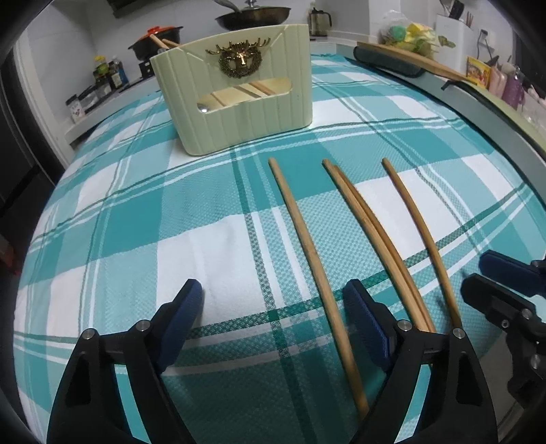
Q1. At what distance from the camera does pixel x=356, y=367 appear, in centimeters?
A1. It's about 8.6 centimeters away.

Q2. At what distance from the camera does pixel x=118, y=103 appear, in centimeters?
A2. Somewhere near 46.1 centimeters.

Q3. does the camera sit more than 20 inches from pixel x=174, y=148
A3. no

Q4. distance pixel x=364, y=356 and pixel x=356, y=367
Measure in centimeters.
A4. About 0.8 centimeters, straight-line.

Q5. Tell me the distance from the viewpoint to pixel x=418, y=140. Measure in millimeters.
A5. Roughly 197 millimeters from the viewpoint.

